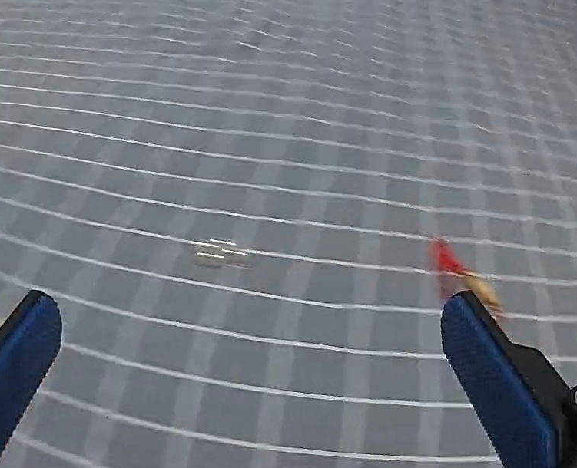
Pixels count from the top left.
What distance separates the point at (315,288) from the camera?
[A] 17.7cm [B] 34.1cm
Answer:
[B] 34.1cm
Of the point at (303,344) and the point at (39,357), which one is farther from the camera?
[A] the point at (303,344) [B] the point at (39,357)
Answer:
[A] the point at (303,344)
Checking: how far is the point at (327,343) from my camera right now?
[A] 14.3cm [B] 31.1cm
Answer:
[B] 31.1cm
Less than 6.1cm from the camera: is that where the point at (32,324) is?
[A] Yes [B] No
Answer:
[B] No
